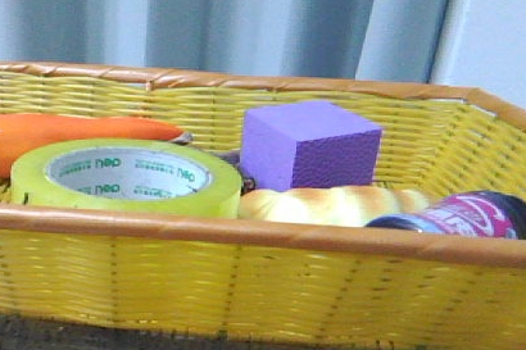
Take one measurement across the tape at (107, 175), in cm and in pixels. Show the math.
Actual size ~ 10.9 cm
Edges: (13, 167), (240, 182)
Size in pixels = sqrt((240 - 13)**2 + (182 - 167)**2) = 227 px
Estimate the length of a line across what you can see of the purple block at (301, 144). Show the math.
Actual size ~ 8.4 cm
Edges: (242, 149), (380, 139)
Size in pixels = sqrt((380 - 242)**2 + (149 - 139)**2) = 138 px
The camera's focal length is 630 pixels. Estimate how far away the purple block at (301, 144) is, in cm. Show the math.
Depth = focal length * actual size / size in pixels = 630 * 8.4 / 138 = 38.3 cm
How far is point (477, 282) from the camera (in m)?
0.226
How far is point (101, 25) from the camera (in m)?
0.632
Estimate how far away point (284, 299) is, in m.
0.243
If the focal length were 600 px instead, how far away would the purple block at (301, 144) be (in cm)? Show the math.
Depth = focal length * actual size / size in pixels = 600 * 8.4 / 138 = 36.5 cm
